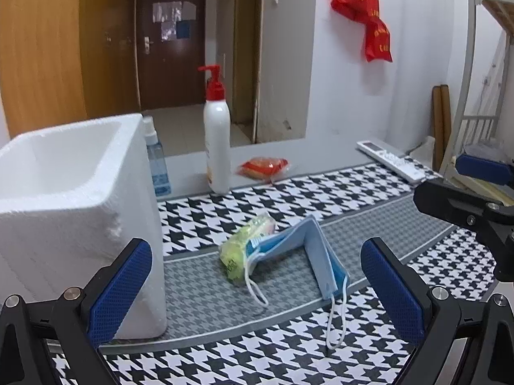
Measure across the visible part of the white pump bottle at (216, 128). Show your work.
True size: about 20.0 cm
Opposite edges: (213, 64), (221, 194)
Apparent size = sqrt((221 - 213)^2 + (194 - 64)^2) = 130 px
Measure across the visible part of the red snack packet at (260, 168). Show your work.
True size: about 8.1 cm
Opposite edges: (239, 168), (283, 170)
Apparent size = sqrt((283 - 239)^2 + (170 - 168)^2) = 44 px
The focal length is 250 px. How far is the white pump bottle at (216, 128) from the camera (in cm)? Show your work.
Distance = focal length * true size / apparent size = 250 * 20.0 / 130 = 38.5 cm
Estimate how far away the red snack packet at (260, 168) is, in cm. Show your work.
Distance = focal length * true size / apparent size = 250 * 8.1 / 44 = 46.0 cm
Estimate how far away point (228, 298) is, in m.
0.236
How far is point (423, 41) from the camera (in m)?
1.522
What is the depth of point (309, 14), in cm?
124.2
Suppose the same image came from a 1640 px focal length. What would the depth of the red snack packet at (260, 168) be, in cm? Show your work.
Distance = focal length * true size / apparent size = 1640 * 8.1 / 44 = 301.9 cm
